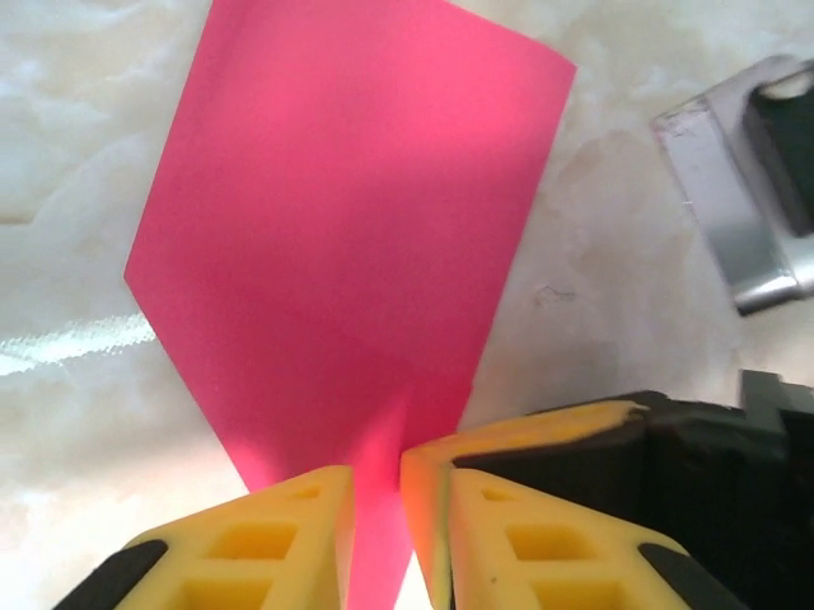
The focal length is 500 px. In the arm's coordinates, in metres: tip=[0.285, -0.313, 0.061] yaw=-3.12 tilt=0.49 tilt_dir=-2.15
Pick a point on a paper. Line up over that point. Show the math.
Paper: pixel (349, 172)
Where the gripper would land: (352, 423)
Gap right in the image ≈ -0.002 m
Gap up in the image ≈ 0.069 m
Image right, in the arm's axes = (cos(yaw), sin(yaw)) = (cos(-3.12), sin(-3.12)) = (-1.000, -0.022)
Image up, in the arm's axes = (-sin(yaw), cos(yaw)) = (0.022, -1.000)
Move = gap right × image right + gap up × image up = -0.002 × (-1.000, -0.022) + 0.069 × (0.022, -1.000) = (0.004, -0.069) m
Goal = tip + move = (0.285, -0.313) + (0.004, -0.069) = (0.289, -0.382) m
Length of the move = √(0.004² + (-0.069)²) = 0.069 m
Lined up to begin with (within 0.02 m)? 0.069 ≥ 0.02, so no
